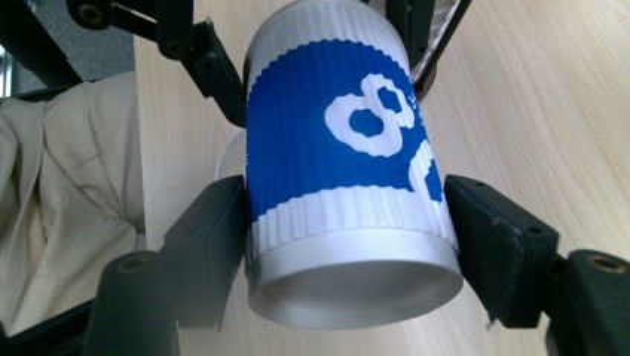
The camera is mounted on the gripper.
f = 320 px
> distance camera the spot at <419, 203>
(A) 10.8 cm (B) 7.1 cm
(B)
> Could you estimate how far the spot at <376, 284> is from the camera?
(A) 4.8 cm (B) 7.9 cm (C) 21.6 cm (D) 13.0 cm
(B)
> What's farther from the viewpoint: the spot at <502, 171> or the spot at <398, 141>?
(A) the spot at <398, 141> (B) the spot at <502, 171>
(B)
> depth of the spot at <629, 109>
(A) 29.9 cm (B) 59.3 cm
(A)
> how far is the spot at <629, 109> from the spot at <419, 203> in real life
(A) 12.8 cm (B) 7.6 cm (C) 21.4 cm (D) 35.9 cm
(D)
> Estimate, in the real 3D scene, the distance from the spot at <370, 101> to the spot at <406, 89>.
1.7 cm
